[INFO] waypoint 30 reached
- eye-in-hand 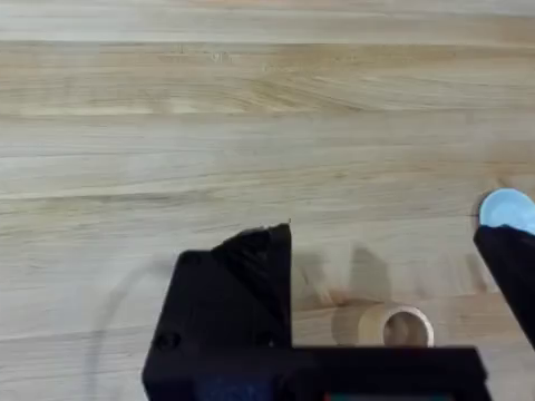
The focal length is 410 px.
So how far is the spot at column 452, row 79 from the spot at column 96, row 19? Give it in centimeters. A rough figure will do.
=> around 44 cm
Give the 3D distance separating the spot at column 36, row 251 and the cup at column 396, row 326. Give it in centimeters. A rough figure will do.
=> around 38 cm
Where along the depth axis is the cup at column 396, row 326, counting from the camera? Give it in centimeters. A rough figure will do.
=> around 42 cm
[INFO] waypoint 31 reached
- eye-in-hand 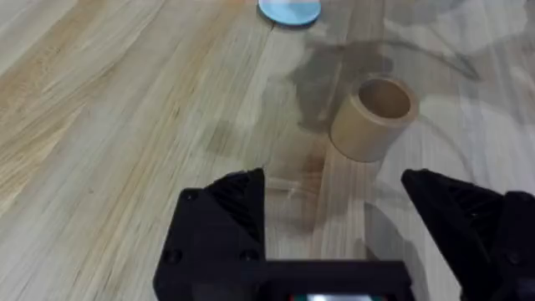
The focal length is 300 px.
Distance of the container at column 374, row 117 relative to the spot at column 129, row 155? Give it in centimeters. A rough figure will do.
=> around 21 cm
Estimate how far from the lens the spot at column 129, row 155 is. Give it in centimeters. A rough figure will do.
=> around 26 cm
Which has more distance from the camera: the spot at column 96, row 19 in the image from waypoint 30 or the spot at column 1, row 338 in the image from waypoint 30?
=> the spot at column 96, row 19 in the image from waypoint 30
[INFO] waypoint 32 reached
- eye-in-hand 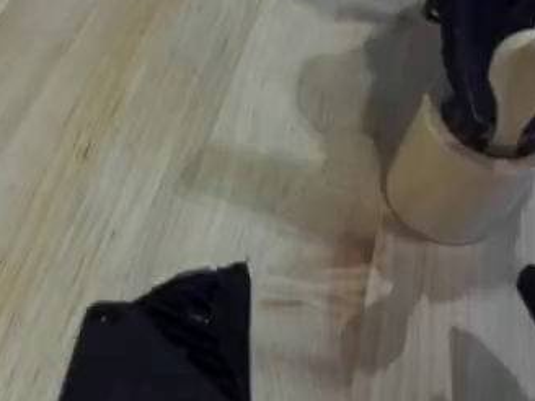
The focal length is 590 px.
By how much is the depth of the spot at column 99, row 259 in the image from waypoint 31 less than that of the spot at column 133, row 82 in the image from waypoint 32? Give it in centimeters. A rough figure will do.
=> 10 cm
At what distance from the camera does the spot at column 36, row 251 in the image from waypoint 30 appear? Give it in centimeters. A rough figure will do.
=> around 42 cm
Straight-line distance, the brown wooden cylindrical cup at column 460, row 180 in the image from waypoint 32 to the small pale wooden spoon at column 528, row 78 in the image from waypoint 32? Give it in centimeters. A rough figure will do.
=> around 6 cm
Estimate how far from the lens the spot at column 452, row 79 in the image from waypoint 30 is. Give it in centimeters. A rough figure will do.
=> around 51 cm
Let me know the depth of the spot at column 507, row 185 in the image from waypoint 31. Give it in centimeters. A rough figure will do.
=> around 29 cm
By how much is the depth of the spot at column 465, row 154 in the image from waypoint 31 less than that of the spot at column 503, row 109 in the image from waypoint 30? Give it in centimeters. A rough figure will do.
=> 21 cm
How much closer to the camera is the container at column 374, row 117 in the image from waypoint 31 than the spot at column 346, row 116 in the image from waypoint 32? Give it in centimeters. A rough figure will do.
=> 8 cm
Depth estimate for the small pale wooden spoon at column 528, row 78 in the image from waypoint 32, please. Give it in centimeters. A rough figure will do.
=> around 20 cm
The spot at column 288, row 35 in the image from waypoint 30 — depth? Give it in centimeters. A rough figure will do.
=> around 51 cm
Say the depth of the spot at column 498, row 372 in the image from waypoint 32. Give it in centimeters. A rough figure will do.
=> around 25 cm
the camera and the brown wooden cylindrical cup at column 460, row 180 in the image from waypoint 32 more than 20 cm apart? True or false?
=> true
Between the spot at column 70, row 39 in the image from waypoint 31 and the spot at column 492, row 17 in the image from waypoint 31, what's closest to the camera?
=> the spot at column 70, row 39 in the image from waypoint 31
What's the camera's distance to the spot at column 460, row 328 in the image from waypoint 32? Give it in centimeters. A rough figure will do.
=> around 26 cm
